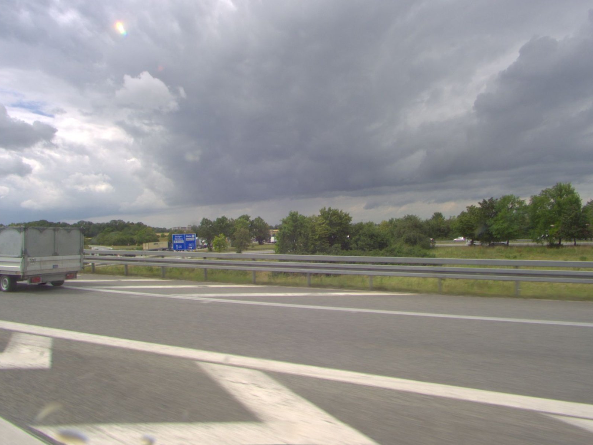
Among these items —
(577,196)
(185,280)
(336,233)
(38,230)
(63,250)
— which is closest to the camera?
(38,230)

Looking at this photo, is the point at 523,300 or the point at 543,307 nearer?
the point at 543,307

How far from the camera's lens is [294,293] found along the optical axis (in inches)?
395

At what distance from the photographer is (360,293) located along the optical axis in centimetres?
1018

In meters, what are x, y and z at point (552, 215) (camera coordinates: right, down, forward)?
(54.50, -1.46, 80.11)

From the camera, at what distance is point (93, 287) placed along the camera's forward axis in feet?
35.0

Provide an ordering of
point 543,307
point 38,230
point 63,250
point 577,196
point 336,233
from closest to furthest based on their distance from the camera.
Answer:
point 543,307, point 38,230, point 63,250, point 336,233, point 577,196

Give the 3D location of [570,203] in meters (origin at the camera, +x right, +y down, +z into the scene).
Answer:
(57.86, -3.92, 79.73)

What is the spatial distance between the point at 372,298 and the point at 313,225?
171ft

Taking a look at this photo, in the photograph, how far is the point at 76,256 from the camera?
1025cm

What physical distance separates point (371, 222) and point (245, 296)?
60.1m

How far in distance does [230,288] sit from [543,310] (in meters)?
7.72

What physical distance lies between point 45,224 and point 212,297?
4923 mm

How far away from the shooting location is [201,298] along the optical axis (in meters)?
8.98

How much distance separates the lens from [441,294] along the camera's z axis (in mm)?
10607

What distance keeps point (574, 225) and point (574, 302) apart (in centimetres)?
8305

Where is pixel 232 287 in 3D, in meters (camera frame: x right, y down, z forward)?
(-1.94, 1.91, 10.96)

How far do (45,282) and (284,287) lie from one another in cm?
674

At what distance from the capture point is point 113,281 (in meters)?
12.1

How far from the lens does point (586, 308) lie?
27.9 ft

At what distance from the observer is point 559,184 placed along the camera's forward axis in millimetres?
81072

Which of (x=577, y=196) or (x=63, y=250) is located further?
(x=577, y=196)

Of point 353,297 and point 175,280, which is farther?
point 175,280
